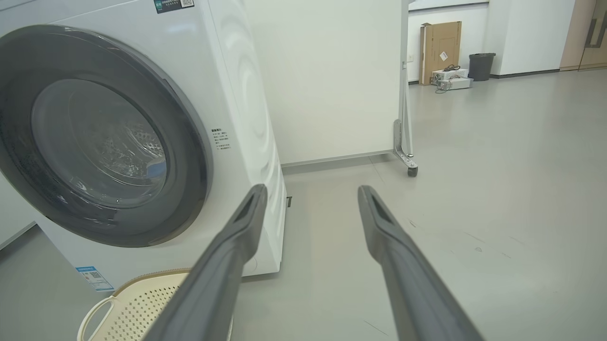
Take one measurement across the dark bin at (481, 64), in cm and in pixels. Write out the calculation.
True size ≈ 27.3 cm
Endpoints: (481, 80), (482, 53)
Apparent size = sqrt((482 - 481)^2 + (80 - 53)^2) = 27 px
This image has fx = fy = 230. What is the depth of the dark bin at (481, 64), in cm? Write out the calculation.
Distance = focal length * true size / apparent size = 230 * 27.3 / 27 = 232.6 cm
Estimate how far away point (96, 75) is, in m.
0.40
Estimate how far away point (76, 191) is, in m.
0.53
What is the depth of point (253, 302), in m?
0.64
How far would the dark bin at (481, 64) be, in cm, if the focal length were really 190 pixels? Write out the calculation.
Distance = focal length * true size / apparent size = 190 * 27.3 / 27 = 192.1 cm
